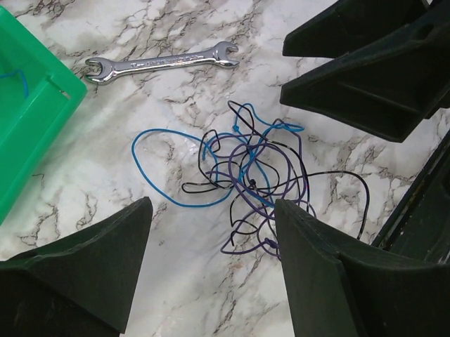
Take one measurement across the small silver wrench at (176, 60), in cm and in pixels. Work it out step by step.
Actual span ≈ 12.1 cm
Opposite edges: (100, 70), (226, 55)
Span in pixels = √((226 - 100)² + (70 - 55)²) = 127 px
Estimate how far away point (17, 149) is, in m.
0.172
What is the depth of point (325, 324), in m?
0.082
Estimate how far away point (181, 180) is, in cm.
24.2
